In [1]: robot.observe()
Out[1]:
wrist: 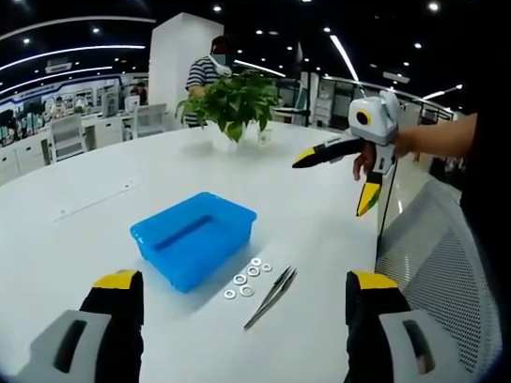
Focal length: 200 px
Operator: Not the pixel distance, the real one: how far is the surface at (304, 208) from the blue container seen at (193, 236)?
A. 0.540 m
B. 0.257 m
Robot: B. 0.257 m
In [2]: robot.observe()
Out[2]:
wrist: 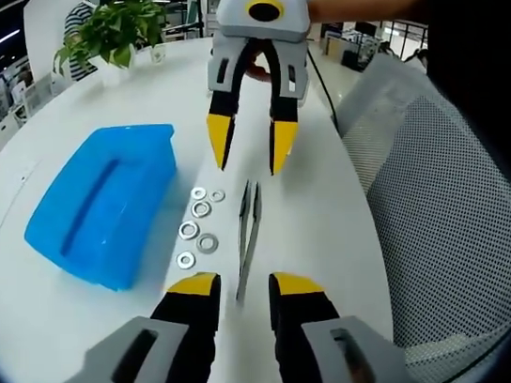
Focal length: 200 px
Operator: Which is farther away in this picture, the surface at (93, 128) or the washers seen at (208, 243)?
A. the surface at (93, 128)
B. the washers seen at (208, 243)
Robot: A. the surface at (93, 128)
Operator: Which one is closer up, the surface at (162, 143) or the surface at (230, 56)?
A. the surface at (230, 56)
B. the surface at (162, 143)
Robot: A. the surface at (230, 56)
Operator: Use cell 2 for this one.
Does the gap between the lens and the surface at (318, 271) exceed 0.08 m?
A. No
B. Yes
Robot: B. Yes
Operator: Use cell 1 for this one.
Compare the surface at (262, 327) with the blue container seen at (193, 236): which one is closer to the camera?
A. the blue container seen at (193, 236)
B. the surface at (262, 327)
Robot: B. the surface at (262, 327)
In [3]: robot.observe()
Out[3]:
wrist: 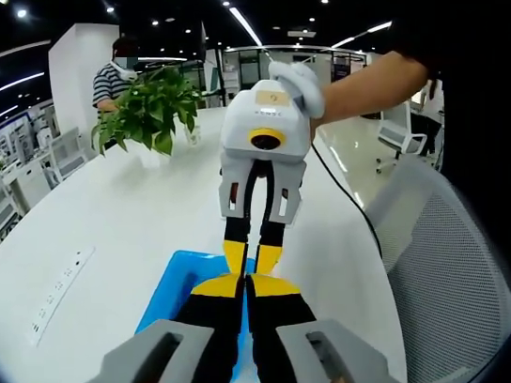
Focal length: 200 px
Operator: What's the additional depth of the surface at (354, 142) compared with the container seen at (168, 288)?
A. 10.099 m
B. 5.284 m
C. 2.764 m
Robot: C. 2.764 m
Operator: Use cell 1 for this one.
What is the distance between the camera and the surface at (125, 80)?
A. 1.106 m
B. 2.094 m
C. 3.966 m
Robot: C. 3.966 m
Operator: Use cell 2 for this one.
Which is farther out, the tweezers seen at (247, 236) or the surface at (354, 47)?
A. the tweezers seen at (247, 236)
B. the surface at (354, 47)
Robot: B. the surface at (354, 47)
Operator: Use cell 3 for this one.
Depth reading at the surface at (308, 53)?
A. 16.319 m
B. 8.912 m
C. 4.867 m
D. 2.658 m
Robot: C. 4.867 m
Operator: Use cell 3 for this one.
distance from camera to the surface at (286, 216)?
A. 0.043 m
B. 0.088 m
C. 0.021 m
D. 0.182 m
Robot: D. 0.182 m
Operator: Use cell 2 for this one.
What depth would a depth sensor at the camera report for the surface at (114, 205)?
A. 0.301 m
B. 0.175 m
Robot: B. 0.175 m
